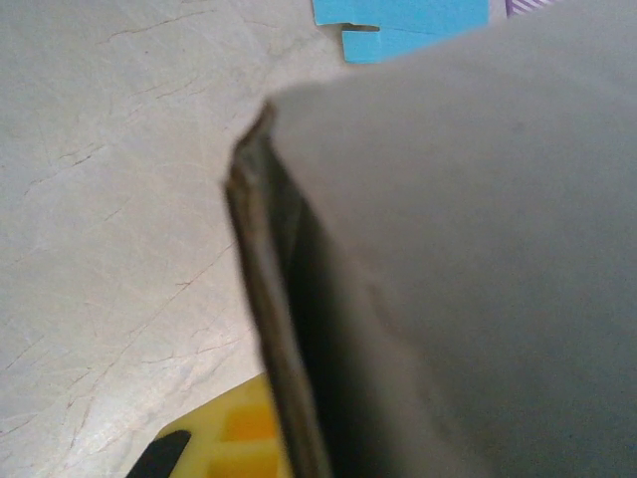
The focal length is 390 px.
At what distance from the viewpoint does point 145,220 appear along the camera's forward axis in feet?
0.644

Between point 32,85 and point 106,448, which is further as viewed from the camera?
point 106,448

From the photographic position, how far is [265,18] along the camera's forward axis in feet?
0.805

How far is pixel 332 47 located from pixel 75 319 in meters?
0.246

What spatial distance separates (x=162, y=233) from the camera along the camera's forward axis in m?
0.203

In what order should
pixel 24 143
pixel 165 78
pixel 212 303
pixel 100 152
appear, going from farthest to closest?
1. pixel 212 303
2. pixel 165 78
3. pixel 100 152
4. pixel 24 143

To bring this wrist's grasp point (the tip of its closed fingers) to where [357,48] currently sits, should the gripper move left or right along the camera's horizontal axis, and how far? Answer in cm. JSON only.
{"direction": "right", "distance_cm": 3.4}

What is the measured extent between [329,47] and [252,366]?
23.2 cm

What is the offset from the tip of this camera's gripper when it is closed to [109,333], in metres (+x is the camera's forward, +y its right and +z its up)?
(0.093, -0.098, -0.009)

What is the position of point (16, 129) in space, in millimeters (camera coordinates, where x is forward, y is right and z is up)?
(158, -121, 45)

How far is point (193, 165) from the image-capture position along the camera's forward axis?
214 millimetres

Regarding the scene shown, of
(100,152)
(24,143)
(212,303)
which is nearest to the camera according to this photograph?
(24,143)

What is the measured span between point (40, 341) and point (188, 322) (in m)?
0.069

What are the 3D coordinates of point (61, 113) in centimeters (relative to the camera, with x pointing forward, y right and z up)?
(16.9, -11.0, 5.5)

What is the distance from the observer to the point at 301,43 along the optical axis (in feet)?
0.876

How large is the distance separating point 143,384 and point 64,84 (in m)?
0.147

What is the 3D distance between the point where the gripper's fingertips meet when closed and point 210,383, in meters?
0.154

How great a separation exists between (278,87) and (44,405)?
8.43 inches

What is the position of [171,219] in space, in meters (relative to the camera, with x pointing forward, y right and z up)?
(0.206, -0.075, 0.011)

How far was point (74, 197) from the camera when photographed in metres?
0.173

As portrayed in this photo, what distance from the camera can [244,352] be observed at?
24.2cm

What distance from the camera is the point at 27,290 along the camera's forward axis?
162 mm

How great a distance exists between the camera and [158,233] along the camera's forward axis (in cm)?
20.1

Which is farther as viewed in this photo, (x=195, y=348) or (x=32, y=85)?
(x=195, y=348)

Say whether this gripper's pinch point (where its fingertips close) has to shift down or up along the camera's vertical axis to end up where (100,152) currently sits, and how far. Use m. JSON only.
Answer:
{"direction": "up", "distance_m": 0.076}

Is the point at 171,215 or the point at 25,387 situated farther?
the point at 171,215

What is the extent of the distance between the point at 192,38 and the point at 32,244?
0.132 meters
